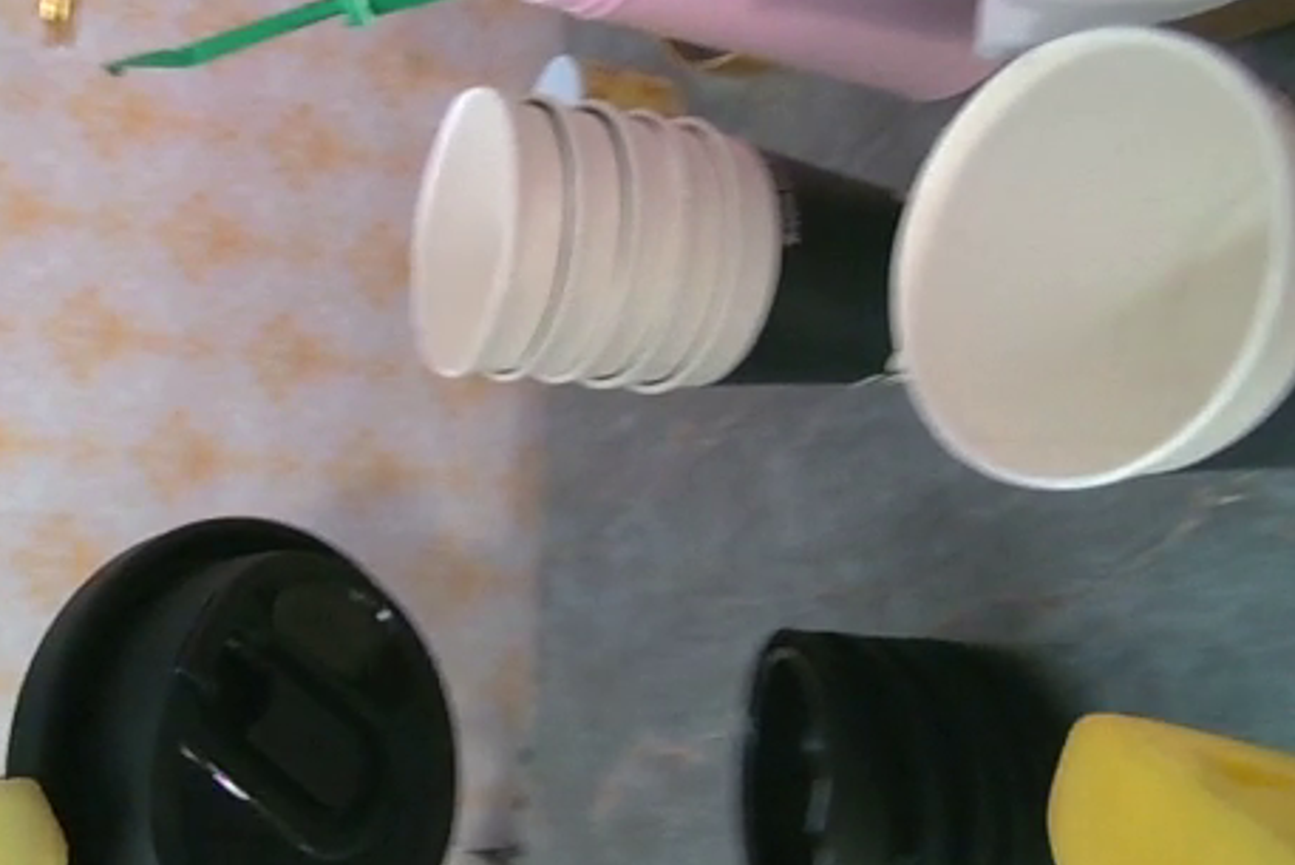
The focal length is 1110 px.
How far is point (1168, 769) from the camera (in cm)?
7.9
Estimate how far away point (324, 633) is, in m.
0.19
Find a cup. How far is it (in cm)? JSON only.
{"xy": [1143, 259], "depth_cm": 24.1}
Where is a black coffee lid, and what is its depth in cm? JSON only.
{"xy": [230, 727], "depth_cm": 17.5}
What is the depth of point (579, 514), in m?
0.64
